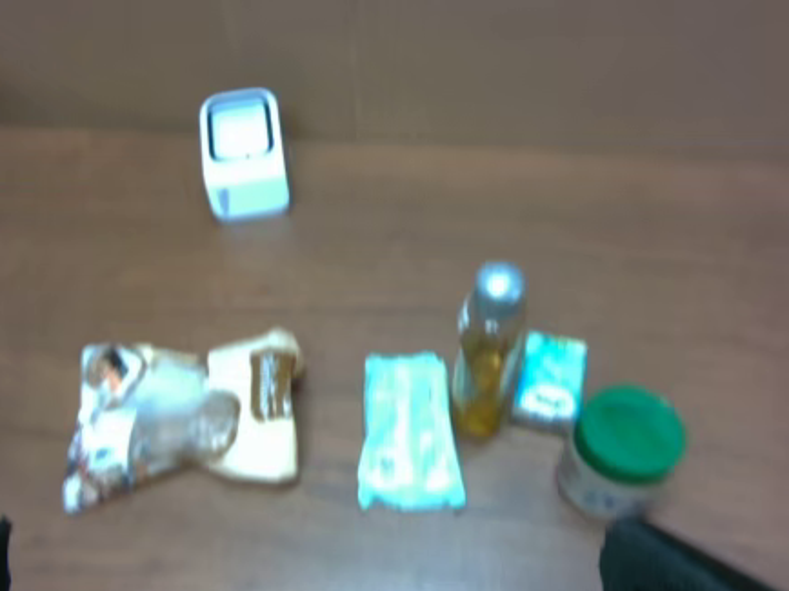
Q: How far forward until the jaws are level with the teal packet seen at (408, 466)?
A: 11.6 in
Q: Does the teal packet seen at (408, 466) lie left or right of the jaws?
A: Right
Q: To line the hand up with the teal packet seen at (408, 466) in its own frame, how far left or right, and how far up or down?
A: 2.6 in right; 8.5 in down
